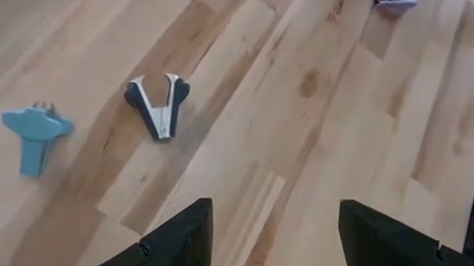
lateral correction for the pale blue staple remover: Left: 154 mm.
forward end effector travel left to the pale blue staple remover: 133 mm.
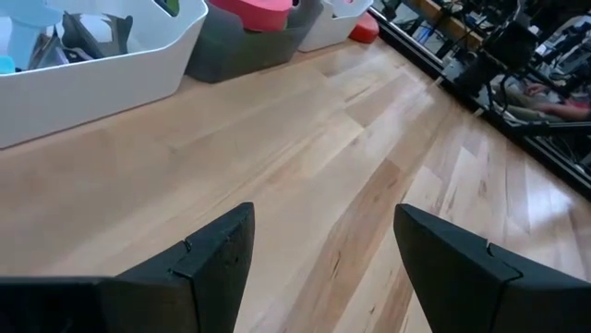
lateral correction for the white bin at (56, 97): Left: 159 mm.
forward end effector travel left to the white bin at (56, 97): 89 mm.
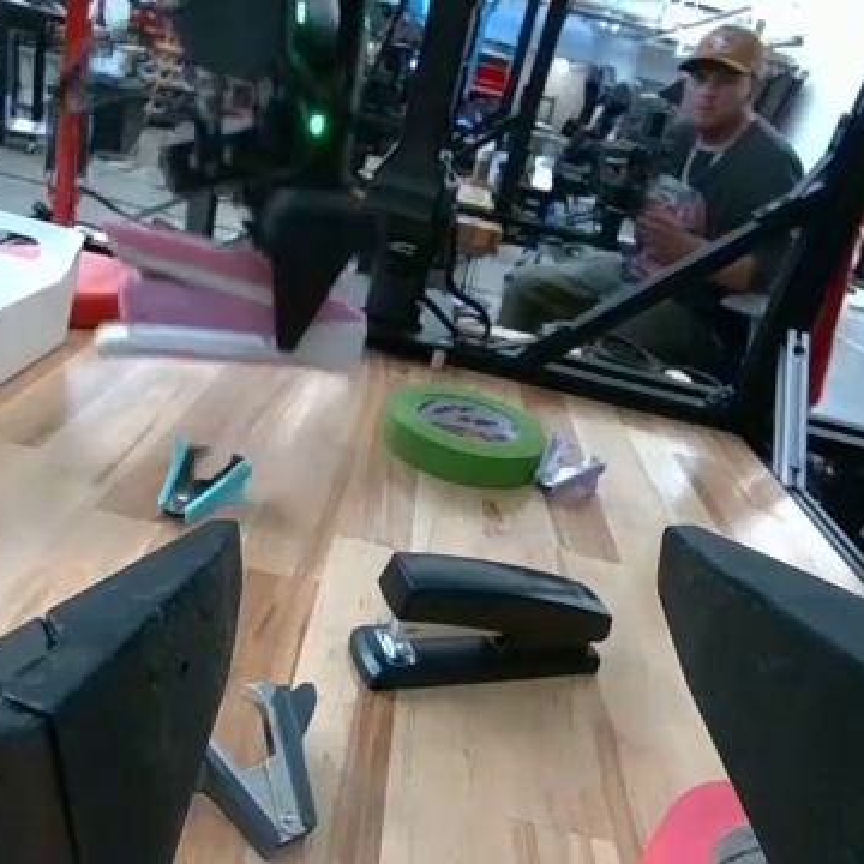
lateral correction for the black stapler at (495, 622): Right: 35 mm.
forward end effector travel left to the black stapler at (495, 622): 200 mm.
